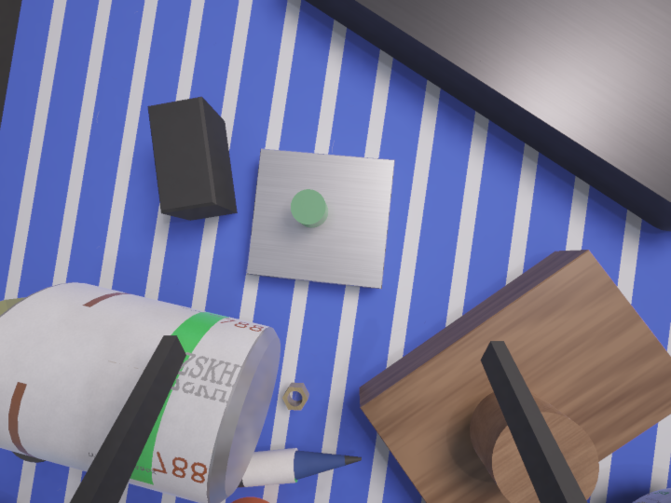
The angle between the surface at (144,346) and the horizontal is 48 degrees.
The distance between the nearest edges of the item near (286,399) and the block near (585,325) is 29 mm.
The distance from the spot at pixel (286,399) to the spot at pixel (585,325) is 159 mm.
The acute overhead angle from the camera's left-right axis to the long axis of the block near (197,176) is 82 degrees.
